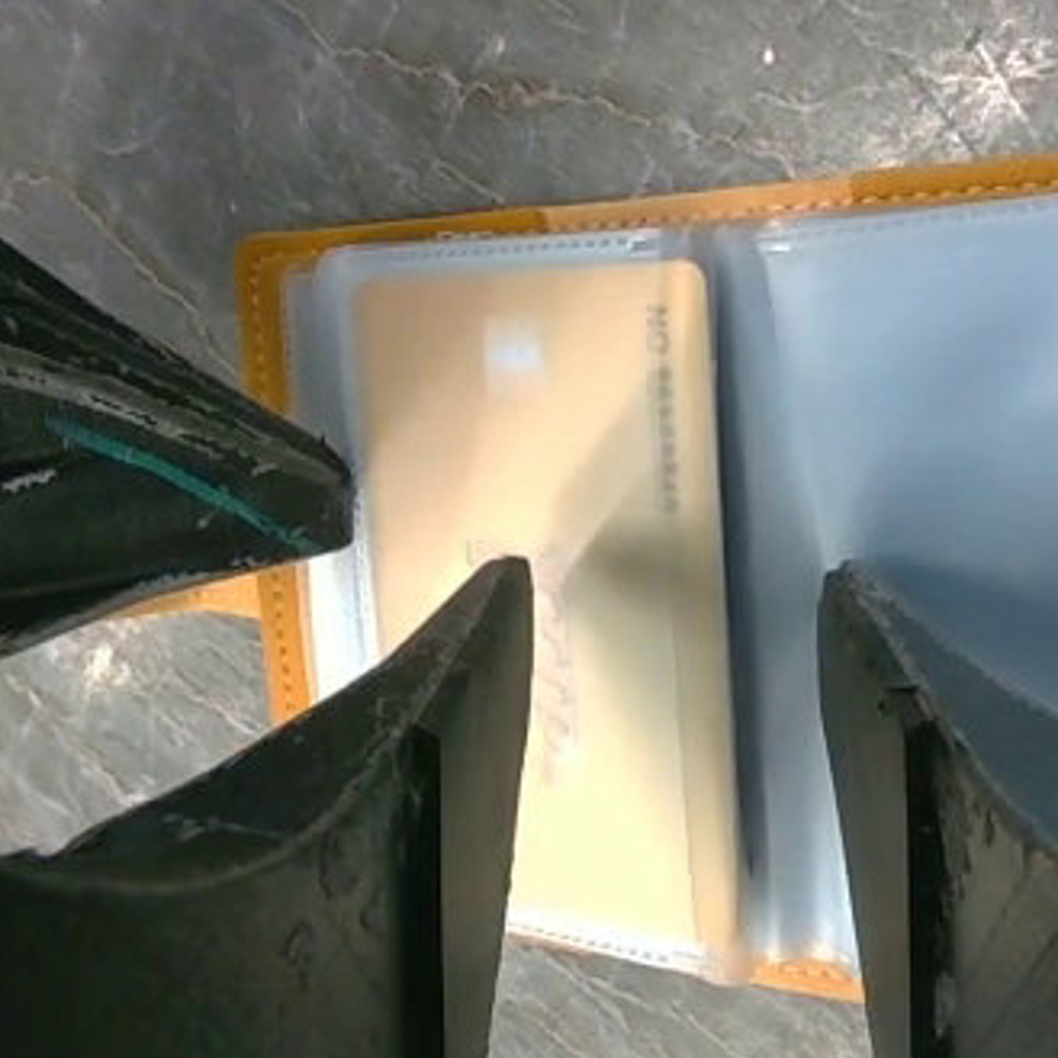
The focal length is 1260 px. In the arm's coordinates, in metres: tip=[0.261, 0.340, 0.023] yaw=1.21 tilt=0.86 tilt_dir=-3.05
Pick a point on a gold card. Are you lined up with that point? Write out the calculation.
Gold card: pixel (538, 403)
Where the gripper would land, going straight down: (701, 577)
Offset right in the image ~ -0.023 m
Offset up in the image ~ 0.020 m
Image right, in the arm's axes = (cos(yaw), sin(yaw)) = (cos(1.21), sin(1.21)) = (0.353, 0.936)
Image up, in the arm's axes = (-sin(yaw), cos(yaw)) = (-0.936, 0.353)
Move = offset right * image right + offset up * image up = -0.023 * (0.353, 0.936) + 0.020 * (-0.936, 0.353) = (-0.027, -0.014) m
Goal = tip + move = (0.261, 0.340) + (-0.027, -0.014) = (0.234, 0.326) m
Distance to move = sqrt((-0.027)**2 + (-0.014)**2) = 0.030 m
Lined up (within 0.02 m)? 0.030 >= 0.02, so no
